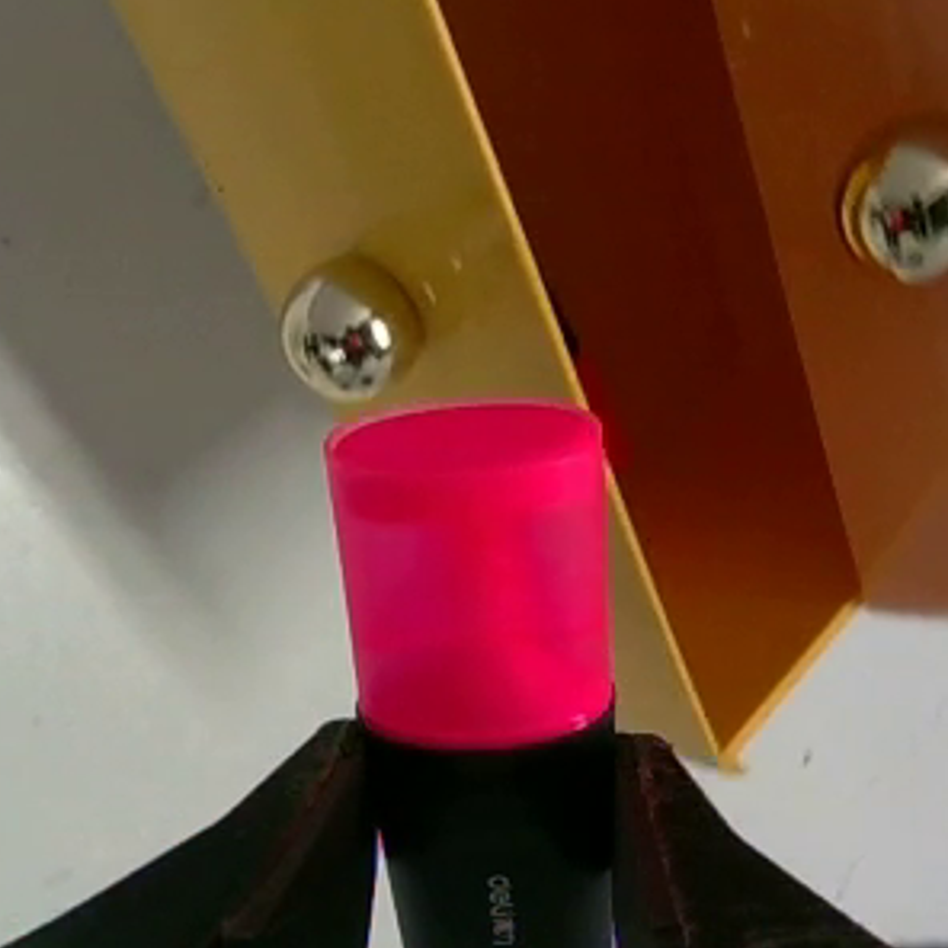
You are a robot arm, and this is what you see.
[request] Would you mind estimating how wide the shiny round knob at pixel (x=347, y=321) is (cm)? Number only.
[reply] 2
[request] Looking at this photo, what's the depth of the shiny round knob at pixel (x=347, y=321) (cm)? Number only.
[reply] 20
[request] dist the shiny round knob at pixel (x=347, y=321) to the highlighter at pixel (x=469, y=504) (cm)? Number only.
[reply] 9
[request] How far does the camera sit from the highlighter at pixel (x=469, y=504) (cm)? Number only.
[reply] 12
